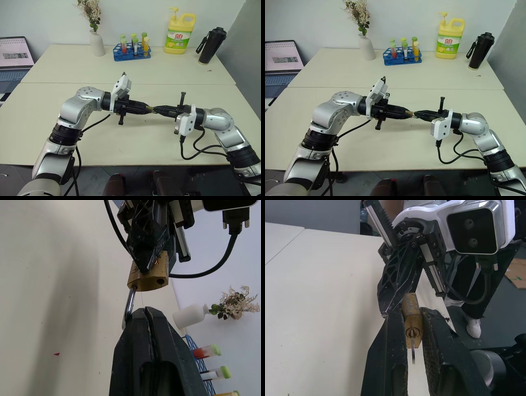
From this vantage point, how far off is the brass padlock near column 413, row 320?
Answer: 0.091 metres
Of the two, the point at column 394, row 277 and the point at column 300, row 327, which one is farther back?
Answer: The point at column 300, row 327
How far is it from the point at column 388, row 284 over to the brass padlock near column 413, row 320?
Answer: 0.048 metres
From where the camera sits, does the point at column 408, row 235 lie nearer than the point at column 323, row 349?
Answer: Yep
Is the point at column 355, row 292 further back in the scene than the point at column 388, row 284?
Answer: Yep
